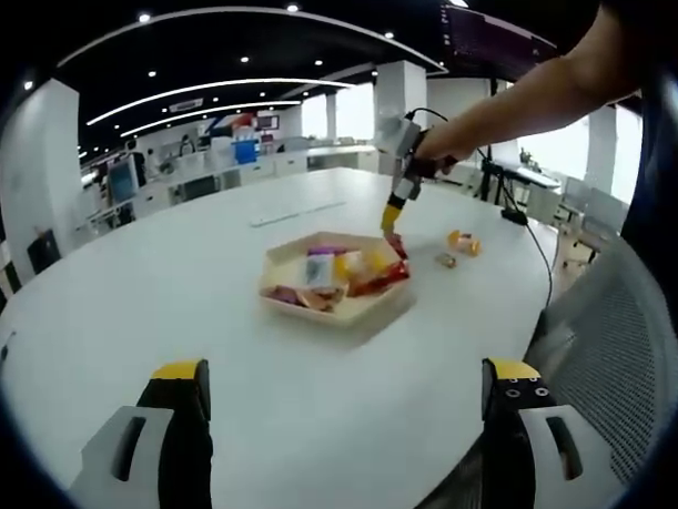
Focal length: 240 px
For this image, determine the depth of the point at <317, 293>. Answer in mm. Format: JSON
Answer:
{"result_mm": 295}
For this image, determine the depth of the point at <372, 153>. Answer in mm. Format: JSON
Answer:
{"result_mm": 3258}
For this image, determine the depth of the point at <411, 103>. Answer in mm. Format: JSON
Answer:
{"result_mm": 3593}
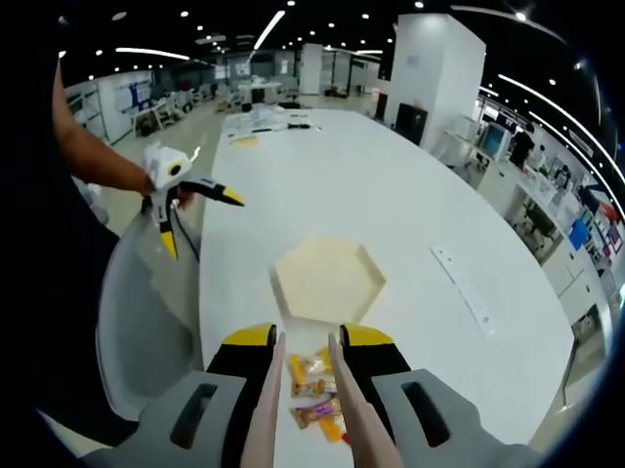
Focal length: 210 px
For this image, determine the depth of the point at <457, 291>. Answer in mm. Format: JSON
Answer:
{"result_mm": 403}
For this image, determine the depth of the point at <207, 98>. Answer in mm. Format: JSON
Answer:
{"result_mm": 4750}
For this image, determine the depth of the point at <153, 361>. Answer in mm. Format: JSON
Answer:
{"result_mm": 216}
